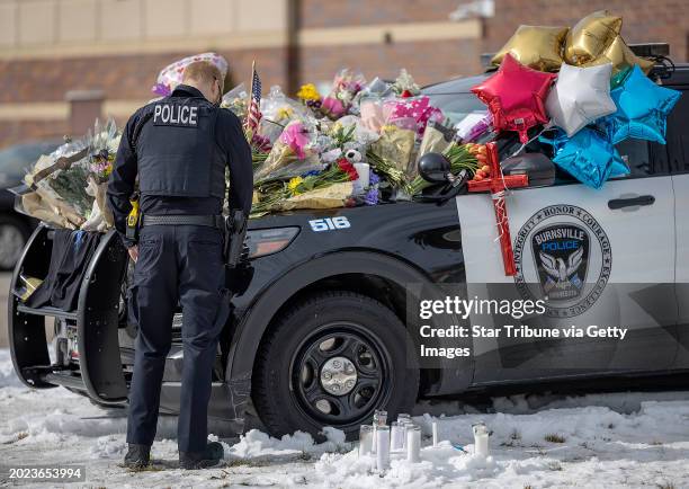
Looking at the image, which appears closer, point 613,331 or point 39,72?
point 613,331

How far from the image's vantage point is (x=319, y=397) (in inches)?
467

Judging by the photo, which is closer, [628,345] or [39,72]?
[628,345]

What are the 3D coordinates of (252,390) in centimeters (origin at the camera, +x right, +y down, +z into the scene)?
(-43, 68, 1180)

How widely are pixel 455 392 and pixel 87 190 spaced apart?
2077 millimetres

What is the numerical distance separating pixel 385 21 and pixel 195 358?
140 feet

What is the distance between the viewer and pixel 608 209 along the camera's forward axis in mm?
12359

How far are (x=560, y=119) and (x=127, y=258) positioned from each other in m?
2.35

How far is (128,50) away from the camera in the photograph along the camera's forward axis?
5728cm

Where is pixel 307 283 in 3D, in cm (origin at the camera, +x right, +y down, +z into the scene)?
(-17, 18, 1166)

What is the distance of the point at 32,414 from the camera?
45.9 feet

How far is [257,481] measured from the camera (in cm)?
1058

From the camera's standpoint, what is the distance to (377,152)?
12891 mm

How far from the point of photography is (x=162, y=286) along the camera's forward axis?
11.1 meters

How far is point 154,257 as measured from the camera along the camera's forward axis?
11.0 m

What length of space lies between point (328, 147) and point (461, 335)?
1.27 m

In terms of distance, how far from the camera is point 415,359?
12.1m

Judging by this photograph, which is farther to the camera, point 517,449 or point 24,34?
point 24,34

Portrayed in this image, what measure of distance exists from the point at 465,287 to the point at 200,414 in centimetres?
165

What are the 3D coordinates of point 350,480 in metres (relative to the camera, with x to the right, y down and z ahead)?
(0.03, 0.97, 10.36)

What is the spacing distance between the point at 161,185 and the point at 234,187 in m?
0.37
